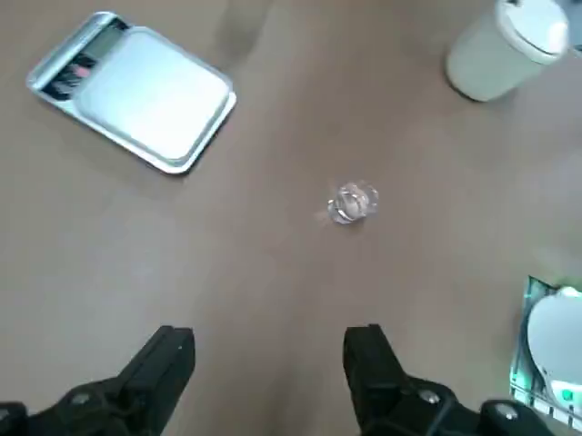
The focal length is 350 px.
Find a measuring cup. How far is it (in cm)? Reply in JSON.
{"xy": [352, 202], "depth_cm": 48.9}
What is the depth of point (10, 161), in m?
0.391
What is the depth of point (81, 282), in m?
0.385
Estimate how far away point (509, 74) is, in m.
0.572
